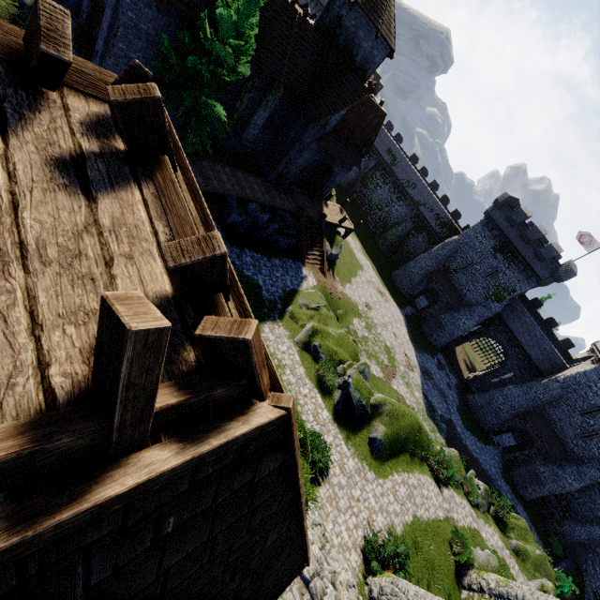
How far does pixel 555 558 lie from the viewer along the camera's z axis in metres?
32.0

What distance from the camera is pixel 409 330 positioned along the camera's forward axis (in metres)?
37.9

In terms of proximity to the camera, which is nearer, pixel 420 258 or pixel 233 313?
pixel 233 313

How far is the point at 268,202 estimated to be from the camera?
73.3 feet

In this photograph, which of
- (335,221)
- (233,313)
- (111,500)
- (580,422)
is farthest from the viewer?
(580,422)

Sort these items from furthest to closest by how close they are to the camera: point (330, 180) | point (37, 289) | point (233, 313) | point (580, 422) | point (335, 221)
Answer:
1. point (580, 422)
2. point (335, 221)
3. point (330, 180)
4. point (233, 313)
5. point (37, 289)

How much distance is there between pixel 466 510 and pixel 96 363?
28.2m

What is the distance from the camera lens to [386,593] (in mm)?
11719

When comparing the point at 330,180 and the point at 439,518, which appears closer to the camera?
the point at 439,518

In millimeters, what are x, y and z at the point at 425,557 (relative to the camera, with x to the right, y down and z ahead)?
(6457, 13276, 15477)

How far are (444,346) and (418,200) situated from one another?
2192 centimetres

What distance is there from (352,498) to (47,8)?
17.8 metres

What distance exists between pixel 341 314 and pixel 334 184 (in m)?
12.2

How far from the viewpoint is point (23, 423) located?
1052 millimetres

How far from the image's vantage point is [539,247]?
110 ft

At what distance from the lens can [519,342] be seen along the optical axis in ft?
123

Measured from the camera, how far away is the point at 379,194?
49.2m

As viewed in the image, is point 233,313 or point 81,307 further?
point 233,313

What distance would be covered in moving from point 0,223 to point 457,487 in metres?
29.1

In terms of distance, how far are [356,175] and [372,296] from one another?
2579 centimetres

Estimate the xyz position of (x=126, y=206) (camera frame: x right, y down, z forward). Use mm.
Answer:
(-1107, -594, 1910)

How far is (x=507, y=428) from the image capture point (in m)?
36.3

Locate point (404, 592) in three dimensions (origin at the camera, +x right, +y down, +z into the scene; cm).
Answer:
(400, 1122, 1148)
